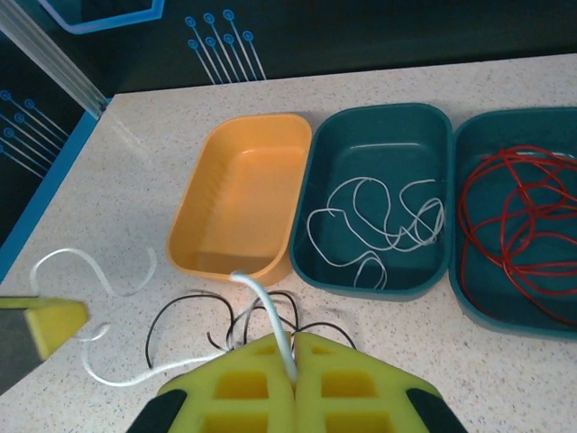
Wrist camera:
- Give the range difference of the spot at pixel [334, 68] relative to the spot at pixel [208, 213].
- 3.4 inches
- Measure how far the spot at pixel [208, 213] and the spot at pixel [465, 123] are from each other.
- 13.8 inches
- Any idea how far the spot at pixel [241, 289] is from the spot at pixel [334, 68]?
- 15.8 inches
- What's the 3D distance the spot at pixel [502, 289] to the spot at pixel [12, 212]?
- 32.2 inches
- What is the distance between the camera and the spot at pixel [363, 25]?
- 20.6 inches
